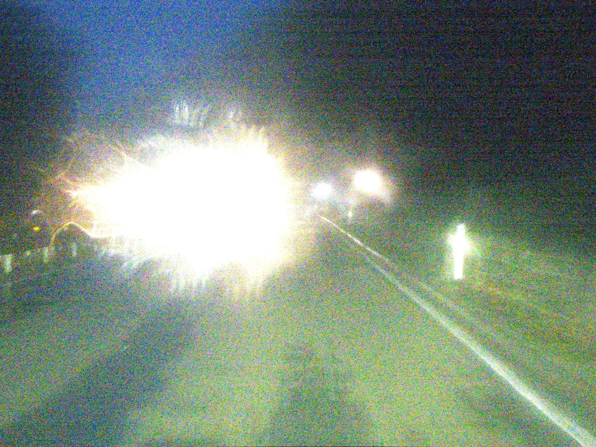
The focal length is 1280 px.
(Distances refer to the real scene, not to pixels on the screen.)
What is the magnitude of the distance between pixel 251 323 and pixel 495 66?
22.7 metres

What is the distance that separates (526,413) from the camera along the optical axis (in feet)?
29.8

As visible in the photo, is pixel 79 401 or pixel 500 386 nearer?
pixel 79 401

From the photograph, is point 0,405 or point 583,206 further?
point 583,206

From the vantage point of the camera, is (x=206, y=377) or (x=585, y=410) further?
(x=206, y=377)

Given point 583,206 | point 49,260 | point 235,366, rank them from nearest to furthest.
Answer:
point 235,366, point 583,206, point 49,260

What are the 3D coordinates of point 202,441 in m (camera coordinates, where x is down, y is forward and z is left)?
(1.38, 8.13, 0.61)

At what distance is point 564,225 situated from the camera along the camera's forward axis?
51.0 ft

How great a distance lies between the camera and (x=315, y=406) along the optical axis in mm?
9441

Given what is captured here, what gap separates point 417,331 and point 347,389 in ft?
14.2

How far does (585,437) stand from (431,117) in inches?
2060

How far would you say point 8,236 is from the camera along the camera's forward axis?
2192 cm

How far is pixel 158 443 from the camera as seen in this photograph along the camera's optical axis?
792 cm

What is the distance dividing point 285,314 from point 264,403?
23.6 feet

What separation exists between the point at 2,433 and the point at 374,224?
52.4m

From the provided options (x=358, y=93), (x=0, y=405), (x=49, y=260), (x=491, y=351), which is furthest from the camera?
(x=358, y=93)

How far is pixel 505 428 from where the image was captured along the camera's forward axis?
8505mm

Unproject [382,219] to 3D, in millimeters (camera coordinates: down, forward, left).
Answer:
(-160, 60244, -4005)

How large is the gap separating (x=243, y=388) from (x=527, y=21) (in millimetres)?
20059

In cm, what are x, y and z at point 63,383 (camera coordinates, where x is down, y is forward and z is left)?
(133, 1076, 197)

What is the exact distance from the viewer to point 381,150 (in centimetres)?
6012

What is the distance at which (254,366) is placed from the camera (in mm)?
11620

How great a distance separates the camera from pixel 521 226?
18045 mm
